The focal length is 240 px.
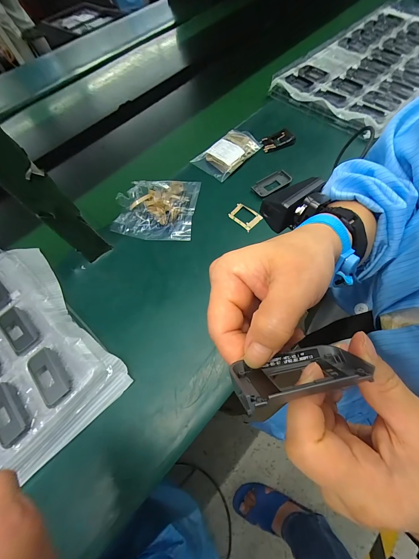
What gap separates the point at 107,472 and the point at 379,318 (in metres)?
0.353

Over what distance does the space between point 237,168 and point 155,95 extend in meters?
0.457

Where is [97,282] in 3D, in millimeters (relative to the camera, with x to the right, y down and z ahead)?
(-183, 4, 411)

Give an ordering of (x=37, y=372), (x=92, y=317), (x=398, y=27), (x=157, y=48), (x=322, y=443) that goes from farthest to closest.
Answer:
(x=157, y=48) → (x=398, y=27) → (x=92, y=317) → (x=37, y=372) → (x=322, y=443)

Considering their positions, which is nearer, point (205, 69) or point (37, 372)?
point (37, 372)

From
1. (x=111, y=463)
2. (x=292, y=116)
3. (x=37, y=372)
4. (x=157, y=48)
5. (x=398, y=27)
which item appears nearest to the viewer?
(x=111, y=463)

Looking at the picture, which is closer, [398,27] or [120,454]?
[120,454]

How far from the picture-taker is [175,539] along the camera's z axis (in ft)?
1.419

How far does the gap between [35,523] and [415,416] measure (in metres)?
0.237

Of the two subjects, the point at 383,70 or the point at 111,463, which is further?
the point at 383,70

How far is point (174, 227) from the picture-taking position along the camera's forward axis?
424mm

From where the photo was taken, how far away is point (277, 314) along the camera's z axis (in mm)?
126

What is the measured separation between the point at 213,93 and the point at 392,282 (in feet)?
2.995

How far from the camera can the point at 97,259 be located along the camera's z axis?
0.425m

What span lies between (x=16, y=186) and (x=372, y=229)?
389mm

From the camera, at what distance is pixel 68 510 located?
0.276m

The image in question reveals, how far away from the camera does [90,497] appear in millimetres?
281

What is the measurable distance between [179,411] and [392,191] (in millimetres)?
337

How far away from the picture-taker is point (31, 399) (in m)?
0.321

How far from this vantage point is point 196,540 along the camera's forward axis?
1.674 ft

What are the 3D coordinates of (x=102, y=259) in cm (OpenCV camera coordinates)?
(-18.0, -3.4, 42.5)

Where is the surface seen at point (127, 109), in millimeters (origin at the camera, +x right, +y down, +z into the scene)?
(-230, -490, 709)

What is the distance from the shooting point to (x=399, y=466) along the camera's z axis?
0.357ft
